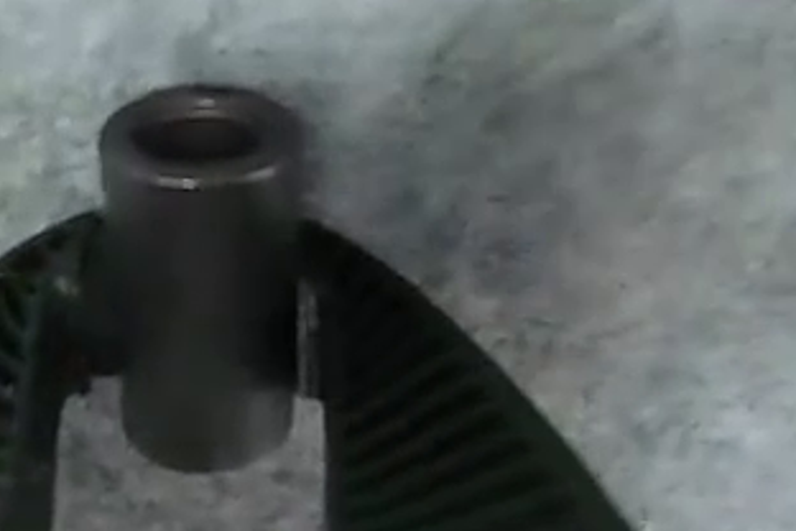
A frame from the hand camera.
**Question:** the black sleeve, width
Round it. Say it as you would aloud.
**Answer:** two centimetres

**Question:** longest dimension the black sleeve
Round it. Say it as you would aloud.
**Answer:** four centimetres

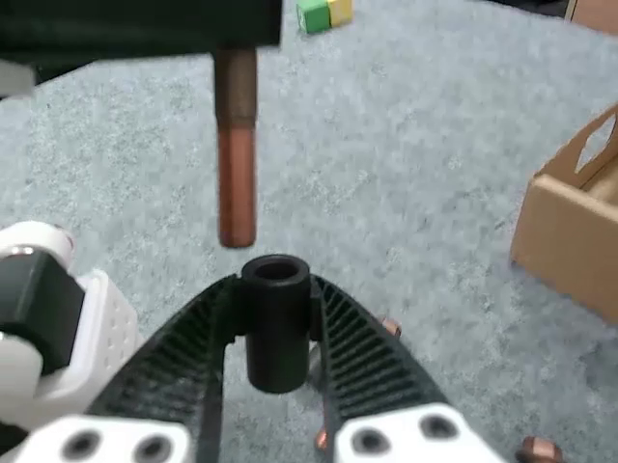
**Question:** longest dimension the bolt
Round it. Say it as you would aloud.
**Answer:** five centimetres

